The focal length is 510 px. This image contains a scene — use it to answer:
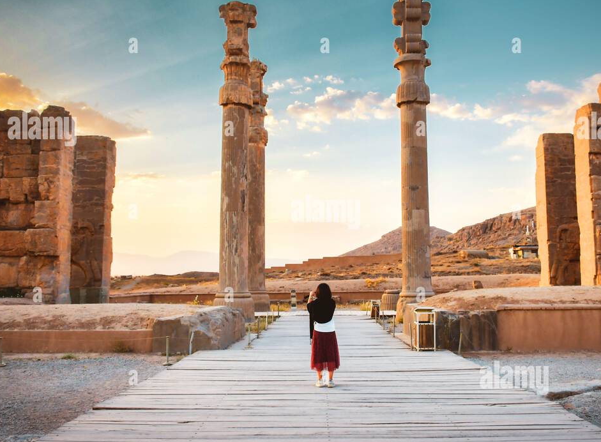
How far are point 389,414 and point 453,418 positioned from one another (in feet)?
2.01

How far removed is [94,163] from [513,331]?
1238cm

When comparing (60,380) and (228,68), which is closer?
(60,380)

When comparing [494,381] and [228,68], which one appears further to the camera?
[228,68]

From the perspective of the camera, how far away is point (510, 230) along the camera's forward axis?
2845 inches

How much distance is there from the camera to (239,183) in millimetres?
13625

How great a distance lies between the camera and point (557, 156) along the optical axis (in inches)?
550

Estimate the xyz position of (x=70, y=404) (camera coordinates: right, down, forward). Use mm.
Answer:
(-2808, 2252, 6321)

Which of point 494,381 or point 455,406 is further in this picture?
point 494,381

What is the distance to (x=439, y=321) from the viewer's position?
924 cm

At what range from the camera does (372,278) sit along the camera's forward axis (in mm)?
35098

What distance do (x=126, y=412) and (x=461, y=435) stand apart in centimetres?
318

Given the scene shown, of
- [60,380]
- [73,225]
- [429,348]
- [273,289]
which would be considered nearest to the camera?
[60,380]

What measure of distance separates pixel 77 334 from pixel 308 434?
6.96m

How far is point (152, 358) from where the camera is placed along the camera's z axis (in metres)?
9.16

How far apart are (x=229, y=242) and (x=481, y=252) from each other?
116 feet

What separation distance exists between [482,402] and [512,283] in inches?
586

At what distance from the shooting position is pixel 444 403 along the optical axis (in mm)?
5261

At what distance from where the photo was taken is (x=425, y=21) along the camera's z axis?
44.4 ft

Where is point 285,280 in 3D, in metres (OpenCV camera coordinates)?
(-1.18, 4.66, 40.14)

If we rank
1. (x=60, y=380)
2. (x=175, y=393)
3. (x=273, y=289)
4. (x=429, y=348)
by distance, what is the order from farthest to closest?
(x=273, y=289) > (x=429, y=348) > (x=60, y=380) > (x=175, y=393)

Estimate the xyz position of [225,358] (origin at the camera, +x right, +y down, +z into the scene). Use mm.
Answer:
(-1208, 2219, 8219)

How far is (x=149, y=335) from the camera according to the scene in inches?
378
